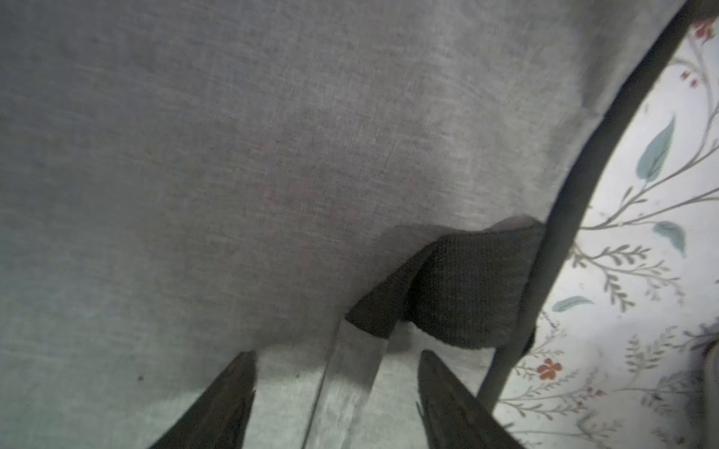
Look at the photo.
* **measured depth of the grey strap at (350, 372):** 10 cm
* **depth of the spot at (328, 67):** 8 cm
* **the spot at (203, 361) distance from viewpoint:** 10 cm
